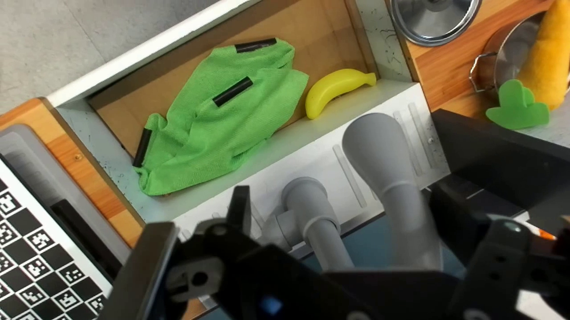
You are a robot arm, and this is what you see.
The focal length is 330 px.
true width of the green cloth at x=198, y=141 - 110 mm.
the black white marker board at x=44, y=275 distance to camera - 285 mm.
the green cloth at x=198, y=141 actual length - 241 mm.
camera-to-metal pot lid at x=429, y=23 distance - 315 mm.
